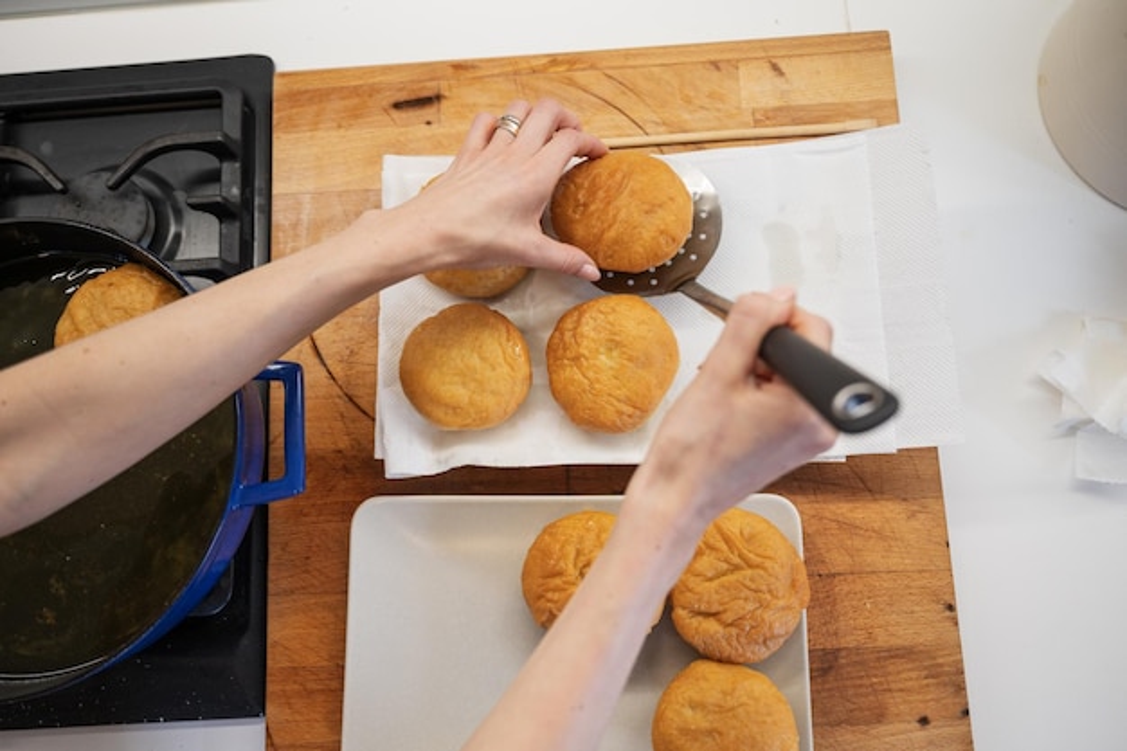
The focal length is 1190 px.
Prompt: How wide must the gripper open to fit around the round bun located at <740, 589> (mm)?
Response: 92 mm.

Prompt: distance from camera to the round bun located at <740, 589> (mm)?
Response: 856 mm.

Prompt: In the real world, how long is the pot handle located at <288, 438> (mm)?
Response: 101 mm.

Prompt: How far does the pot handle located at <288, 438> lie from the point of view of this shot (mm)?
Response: 869 mm.

